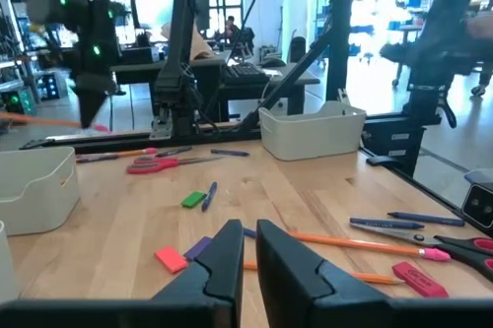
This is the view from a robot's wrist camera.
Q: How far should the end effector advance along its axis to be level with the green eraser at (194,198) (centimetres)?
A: 36.2 centimeters
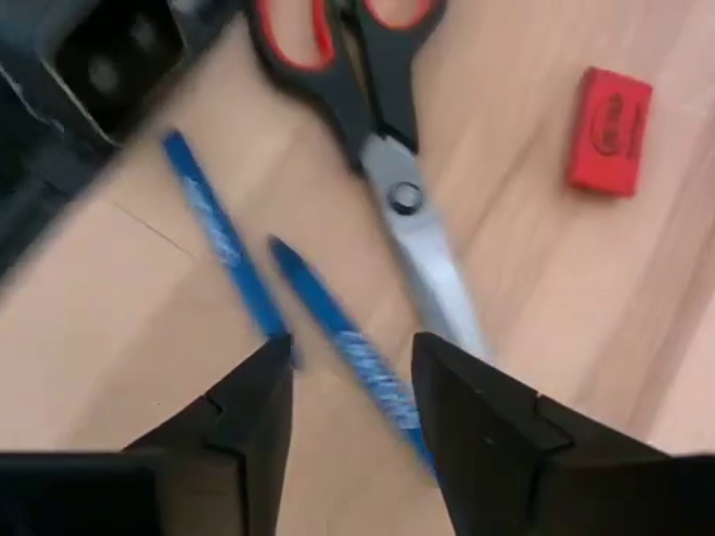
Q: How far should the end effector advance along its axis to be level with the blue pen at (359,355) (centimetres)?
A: 3.0 centimeters
